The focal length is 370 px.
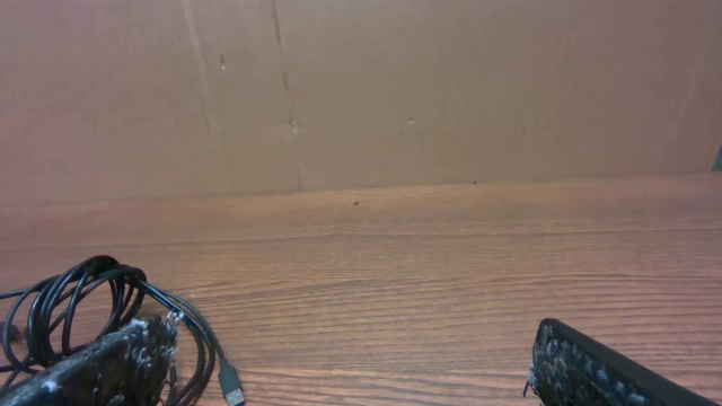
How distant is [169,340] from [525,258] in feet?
1.314

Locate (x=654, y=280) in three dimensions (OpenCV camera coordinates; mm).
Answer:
(296, 79, 361)

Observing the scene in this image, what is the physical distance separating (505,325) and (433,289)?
7.9 centimetres

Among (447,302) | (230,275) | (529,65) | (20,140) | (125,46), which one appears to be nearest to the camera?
(447,302)

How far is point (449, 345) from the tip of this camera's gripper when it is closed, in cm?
25.1

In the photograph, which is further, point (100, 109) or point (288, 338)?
point (100, 109)

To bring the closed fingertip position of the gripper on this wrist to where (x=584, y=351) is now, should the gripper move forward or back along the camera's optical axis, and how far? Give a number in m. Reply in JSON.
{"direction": "back", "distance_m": 0.019}

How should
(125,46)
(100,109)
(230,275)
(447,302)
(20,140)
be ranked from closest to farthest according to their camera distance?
1. (447,302)
2. (230,275)
3. (125,46)
4. (100,109)
5. (20,140)

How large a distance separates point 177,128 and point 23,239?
0.301m

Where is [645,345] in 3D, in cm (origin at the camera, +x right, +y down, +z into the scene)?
(23.4, 11.8, 29.5)

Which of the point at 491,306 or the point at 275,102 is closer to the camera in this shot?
the point at 491,306

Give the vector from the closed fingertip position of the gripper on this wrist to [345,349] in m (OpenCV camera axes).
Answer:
(-0.010, 0.096, 0.228)

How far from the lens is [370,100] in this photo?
0.577 metres

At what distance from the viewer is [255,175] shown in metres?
0.651

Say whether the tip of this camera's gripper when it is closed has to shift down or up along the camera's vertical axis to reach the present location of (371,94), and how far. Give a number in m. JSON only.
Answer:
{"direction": "up", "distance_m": 0.202}

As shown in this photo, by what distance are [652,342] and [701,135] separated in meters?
0.436

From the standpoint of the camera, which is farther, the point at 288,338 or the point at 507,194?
the point at 507,194

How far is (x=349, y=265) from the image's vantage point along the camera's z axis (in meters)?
0.435

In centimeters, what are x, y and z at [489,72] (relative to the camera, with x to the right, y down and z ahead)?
(19.5, -19.1, 54.3)

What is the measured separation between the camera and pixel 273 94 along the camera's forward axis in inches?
23.13

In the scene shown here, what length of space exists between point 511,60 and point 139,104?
23.70 inches

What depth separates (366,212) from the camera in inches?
21.91

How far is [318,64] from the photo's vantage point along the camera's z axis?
0.561 metres

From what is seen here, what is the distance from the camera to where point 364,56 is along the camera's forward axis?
1.805 feet

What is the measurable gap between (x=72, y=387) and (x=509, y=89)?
59.7 cm

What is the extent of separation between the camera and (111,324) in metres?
0.353

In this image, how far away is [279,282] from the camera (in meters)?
0.418
